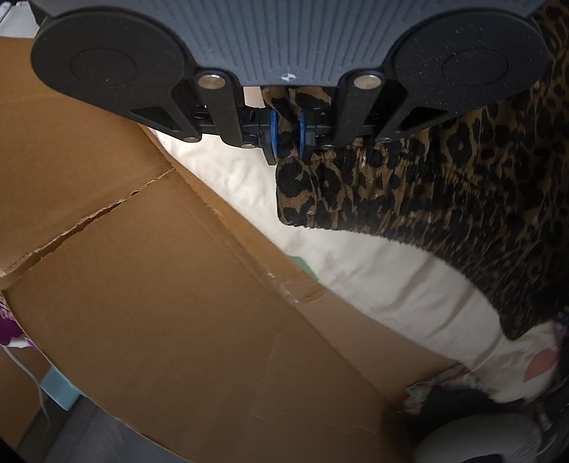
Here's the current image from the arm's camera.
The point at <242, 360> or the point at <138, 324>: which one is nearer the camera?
point at <138, 324>
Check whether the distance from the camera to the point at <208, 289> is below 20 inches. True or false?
True
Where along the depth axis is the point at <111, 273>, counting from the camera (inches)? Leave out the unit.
5.8
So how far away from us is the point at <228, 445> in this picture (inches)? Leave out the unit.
6.8
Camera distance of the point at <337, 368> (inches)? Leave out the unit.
13.0
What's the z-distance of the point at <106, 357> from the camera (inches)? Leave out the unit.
4.8
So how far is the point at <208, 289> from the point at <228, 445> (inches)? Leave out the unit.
6.1
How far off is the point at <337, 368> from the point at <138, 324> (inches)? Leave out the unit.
11.1
